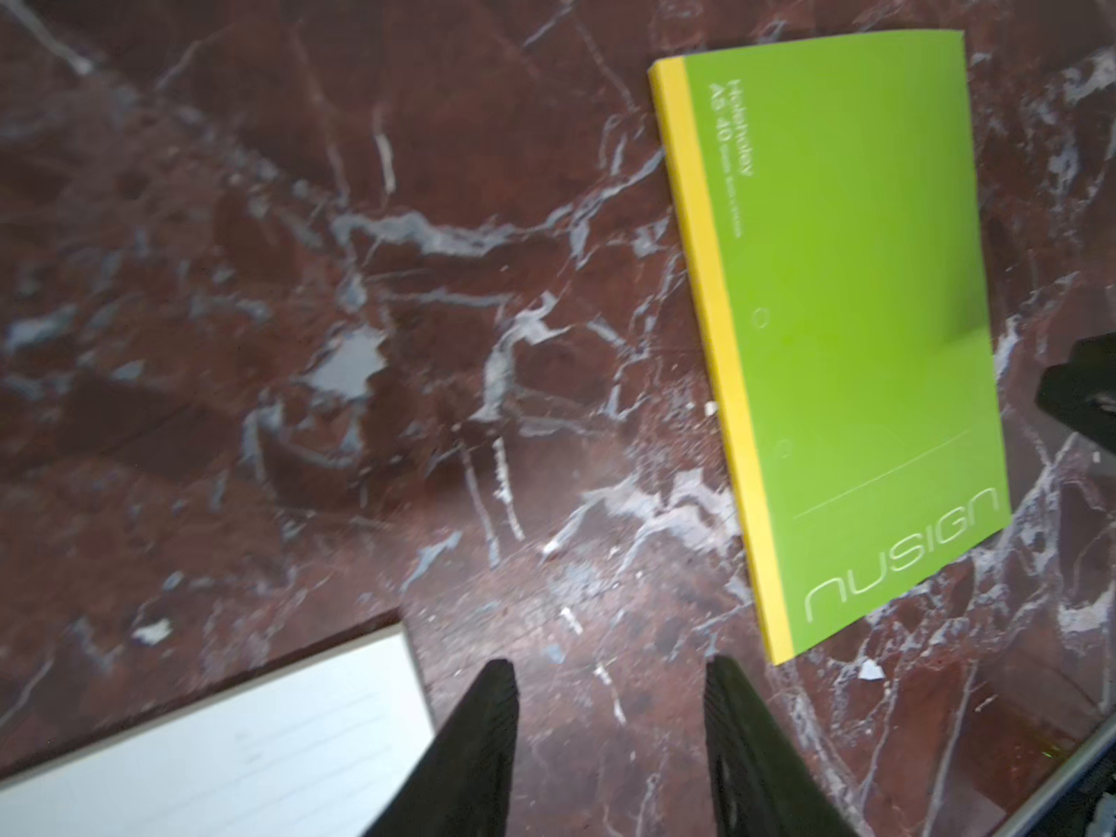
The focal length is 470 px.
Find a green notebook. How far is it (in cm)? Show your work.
Pixel: (817, 137)
Edges: (803, 41), (907, 590)
Span in pixels = sqrt((907 - 803)**2 + (590 - 41)**2) = 559 px
Physical span ~ 21.4 cm
Distance from the camera = focal length * physical span / span in pixels = 470 * 21.4 / 559 = 18.0 cm
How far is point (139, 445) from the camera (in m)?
0.113
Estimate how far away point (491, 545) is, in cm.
14.7
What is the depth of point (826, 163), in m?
0.179
